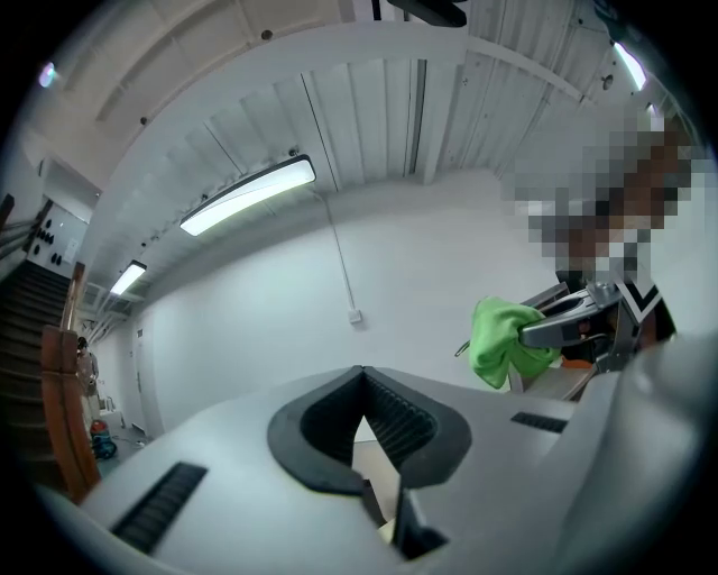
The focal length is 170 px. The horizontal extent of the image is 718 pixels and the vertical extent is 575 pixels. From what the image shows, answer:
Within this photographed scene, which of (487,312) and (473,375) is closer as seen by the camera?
(487,312)

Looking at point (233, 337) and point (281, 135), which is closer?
point (281, 135)

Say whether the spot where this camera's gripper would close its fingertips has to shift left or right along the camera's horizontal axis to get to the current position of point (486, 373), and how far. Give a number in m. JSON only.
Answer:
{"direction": "right", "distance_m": 0.162}

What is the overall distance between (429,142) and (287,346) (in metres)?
2.00

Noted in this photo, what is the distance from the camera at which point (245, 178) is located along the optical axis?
110.1 centimetres

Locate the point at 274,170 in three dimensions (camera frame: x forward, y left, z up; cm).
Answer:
(85.7, 52.2, 71.0)

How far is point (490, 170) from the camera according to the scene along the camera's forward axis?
1.47 meters

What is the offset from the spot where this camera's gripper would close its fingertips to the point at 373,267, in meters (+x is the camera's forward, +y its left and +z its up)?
(1.154, -0.095, 0.187)

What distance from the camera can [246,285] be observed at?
1.36 metres

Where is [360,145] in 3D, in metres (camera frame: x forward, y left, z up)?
(1.151, -0.010, 1.146)

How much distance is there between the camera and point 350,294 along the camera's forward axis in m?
1.23

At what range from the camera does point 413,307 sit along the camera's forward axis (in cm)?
114.6

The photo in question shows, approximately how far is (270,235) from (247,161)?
0.69m

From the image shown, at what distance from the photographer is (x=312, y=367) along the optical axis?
3.621 ft

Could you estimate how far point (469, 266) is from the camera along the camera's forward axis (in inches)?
46.35

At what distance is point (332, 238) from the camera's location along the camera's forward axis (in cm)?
138.4

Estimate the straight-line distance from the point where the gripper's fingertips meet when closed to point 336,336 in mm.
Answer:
1097

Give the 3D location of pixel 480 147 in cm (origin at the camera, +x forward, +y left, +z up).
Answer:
(127.7, -130.0, 148.1)

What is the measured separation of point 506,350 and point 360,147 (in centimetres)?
159.1

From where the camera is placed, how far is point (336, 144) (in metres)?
1.09

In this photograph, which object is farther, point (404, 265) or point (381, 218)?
point (381, 218)

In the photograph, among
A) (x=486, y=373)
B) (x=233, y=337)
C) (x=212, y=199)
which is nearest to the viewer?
(x=486, y=373)

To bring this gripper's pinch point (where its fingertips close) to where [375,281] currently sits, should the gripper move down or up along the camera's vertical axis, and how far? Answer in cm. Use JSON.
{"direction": "up", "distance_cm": 8.5}

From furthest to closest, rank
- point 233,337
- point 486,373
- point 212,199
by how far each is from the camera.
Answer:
point 233,337 > point 212,199 > point 486,373

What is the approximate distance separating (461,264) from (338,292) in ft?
3.19

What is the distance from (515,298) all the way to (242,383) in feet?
7.56

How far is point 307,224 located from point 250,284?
0.76 metres
